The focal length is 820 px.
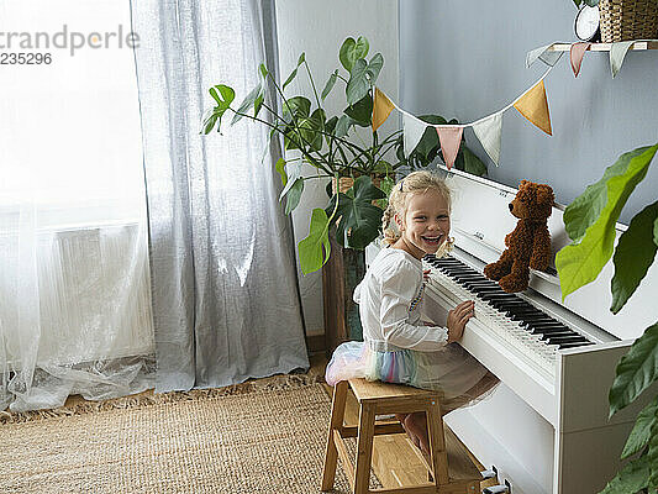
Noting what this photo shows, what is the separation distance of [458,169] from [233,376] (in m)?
1.30

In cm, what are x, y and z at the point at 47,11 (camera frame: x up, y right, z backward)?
(89, -107, -312)

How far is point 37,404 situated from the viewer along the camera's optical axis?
10.7 ft

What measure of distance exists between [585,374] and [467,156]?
131 centimetres

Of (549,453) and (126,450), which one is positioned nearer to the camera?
(549,453)

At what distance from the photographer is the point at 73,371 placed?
337 centimetres

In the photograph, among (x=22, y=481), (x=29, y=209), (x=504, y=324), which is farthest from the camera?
(x=29, y=209)

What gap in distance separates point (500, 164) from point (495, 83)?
0.27m

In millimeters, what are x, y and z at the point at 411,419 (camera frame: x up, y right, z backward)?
(-499, 240, -2384)

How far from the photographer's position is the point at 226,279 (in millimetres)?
3437

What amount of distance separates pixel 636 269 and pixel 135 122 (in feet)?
8.06

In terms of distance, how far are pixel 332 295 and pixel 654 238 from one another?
241 centimetres

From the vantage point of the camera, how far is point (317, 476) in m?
2.65

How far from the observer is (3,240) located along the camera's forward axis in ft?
10.6

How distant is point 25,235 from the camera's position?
3.24 metres

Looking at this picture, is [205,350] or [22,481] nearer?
[22,481]

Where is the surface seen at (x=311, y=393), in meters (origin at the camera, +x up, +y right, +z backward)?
(-0.59, -0.07, -3.29)

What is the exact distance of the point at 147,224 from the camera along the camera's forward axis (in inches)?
131

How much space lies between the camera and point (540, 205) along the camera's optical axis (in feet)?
7.21

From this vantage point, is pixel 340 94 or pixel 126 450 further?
pixel 340 94

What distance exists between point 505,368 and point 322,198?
1815 millimetres

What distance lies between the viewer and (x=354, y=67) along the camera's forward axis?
2.91m

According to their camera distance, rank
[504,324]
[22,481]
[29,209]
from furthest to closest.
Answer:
[29,209] → [22,481] → [504,324]
